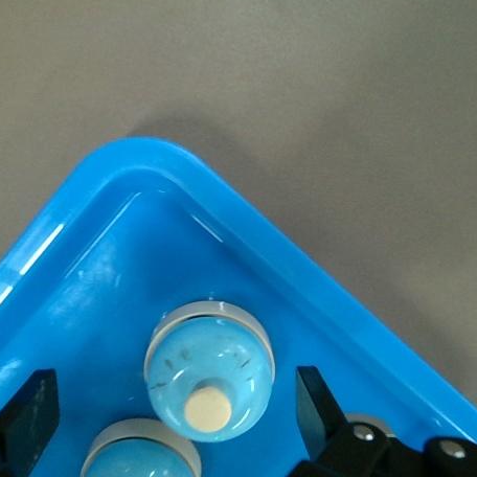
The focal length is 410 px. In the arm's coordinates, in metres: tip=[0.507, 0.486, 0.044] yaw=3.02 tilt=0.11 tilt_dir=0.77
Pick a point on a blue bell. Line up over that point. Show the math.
Blue bell: pixel (210, 367)
Where the gripper would land: (178, 367)
Gap right in the image ≈ 0.014 m
Gap up in the image ≈ 0.001 m
Image right, in the arm's axes = (cos(yaw), sin(yaw)) = (cos(3.02), sin(3.02)) = (-0.993, 0.121)
Image up, in the arm's axes = (-sin(yaw), cos(yaw)) = (-0.121, -0.993)
Move = gap right · image right + gap up · image up = 0.014 · (-0.993, 0.121) + 0.001 · (-0.121, -0.993) = (-0.014, 0.001) m
Target = tip + move = (0.507, 0.486) + (-0.014, 0.001) = (0.493, 0.487) m
Distance to move = √((-0.014)² + 0.001²) = 0.014 m
Lined up before moving (within 0.02 m)? 0.014 < 0.02, so yes
